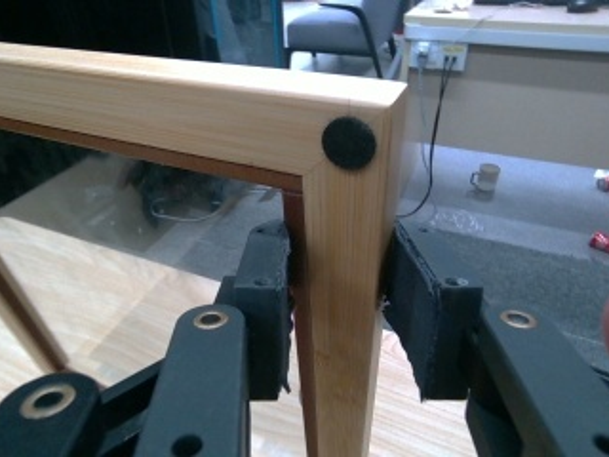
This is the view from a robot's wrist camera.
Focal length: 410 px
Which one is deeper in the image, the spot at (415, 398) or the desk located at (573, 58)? The desk located at (573, 58), I'd say.
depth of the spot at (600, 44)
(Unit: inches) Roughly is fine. Around 44 in.
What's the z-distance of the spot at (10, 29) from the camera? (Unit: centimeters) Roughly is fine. Somewhere near 118 cm.
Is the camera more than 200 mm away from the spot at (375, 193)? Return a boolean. false
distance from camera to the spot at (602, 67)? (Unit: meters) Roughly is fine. Roughly 1.17 m.
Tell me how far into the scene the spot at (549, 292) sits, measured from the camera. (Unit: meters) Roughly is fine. It's 1.33 m away.
